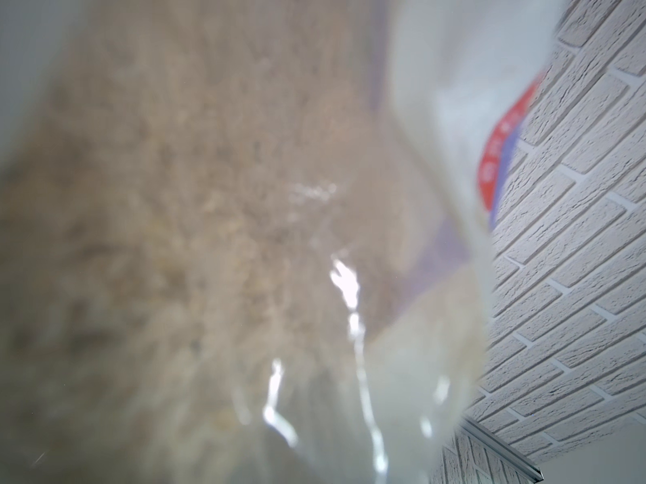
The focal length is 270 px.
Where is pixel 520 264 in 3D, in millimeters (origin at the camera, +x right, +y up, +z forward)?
(405, -43, 607)

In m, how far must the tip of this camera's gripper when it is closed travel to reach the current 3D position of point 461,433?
0.791

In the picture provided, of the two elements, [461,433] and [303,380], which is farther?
[461,433]

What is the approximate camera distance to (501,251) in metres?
0.607

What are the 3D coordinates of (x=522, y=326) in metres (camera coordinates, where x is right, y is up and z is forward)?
(0.442, -0.176, 0.658)

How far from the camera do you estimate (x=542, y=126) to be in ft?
1.685

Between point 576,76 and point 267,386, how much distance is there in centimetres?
65.0

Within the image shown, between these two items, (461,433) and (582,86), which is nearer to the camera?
(582,86)

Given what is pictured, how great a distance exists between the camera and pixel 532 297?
63.1 cm

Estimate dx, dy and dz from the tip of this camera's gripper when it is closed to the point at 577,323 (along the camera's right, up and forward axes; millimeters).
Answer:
(525, -106, 517)

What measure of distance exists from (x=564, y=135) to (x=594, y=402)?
0.549m

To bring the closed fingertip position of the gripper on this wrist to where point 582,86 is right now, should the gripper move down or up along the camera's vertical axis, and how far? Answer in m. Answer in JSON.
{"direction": "up", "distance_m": 0.284}

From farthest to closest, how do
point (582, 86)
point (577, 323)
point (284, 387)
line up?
point (577, 323)
point (582, 86)
point (284, 387)

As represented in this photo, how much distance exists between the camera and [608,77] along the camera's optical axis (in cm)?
45.6

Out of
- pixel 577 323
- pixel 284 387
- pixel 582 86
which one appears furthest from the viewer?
pixel 577 323

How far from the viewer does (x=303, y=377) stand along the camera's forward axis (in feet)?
0.281

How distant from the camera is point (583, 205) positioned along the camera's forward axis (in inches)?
20.80

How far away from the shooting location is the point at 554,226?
56.2 centimetres

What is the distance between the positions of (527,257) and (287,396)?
0.671 meters

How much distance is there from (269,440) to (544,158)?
25.31 inches

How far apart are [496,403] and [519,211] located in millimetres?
485

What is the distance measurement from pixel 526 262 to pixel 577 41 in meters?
0.363

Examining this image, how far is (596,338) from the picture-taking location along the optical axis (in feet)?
1.995

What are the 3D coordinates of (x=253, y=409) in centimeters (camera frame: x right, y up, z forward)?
(-1.9, -4.2, 7.2)

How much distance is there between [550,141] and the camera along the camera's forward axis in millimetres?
517
